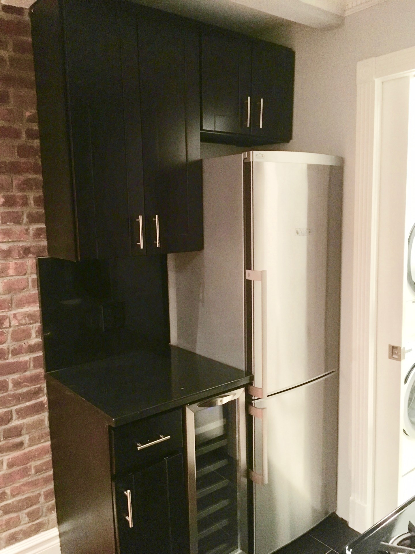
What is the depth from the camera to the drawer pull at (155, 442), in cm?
167.7
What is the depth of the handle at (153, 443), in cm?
167.7
